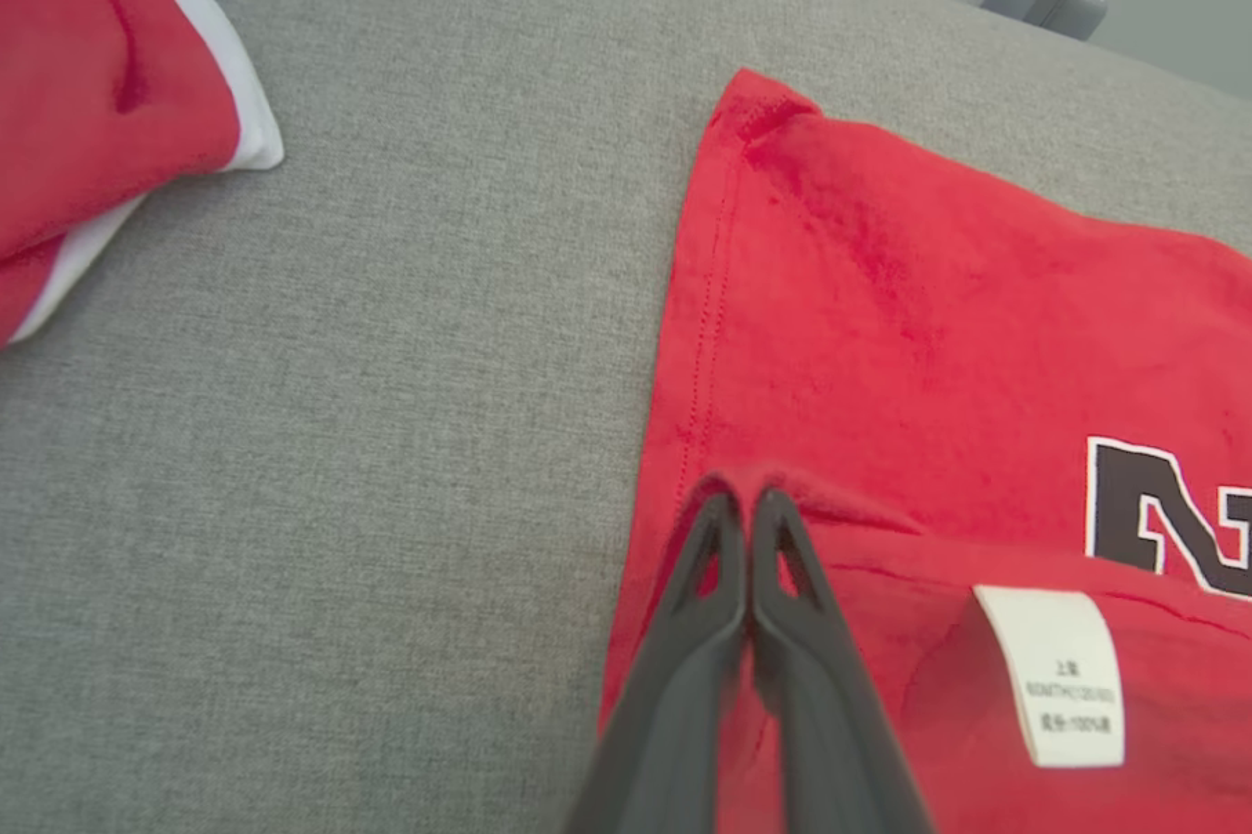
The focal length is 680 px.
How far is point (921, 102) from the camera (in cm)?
27.0
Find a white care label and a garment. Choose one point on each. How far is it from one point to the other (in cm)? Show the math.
White care label: at (1052, 633), depth ≈ 12.1 cm
Garment: at (1052, 409), depth ≈ 22.3 cm
Gap in the image plane ≈ 7.1 cm
Depth gap = 22.3 − 12.1 = 10.2 cm
Straight-line distance = √(gap in the image plane² + depth gap²) = √(7.1² + 10.2²) = 12.4 cm
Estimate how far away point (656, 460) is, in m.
0.191
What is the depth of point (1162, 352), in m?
0.237
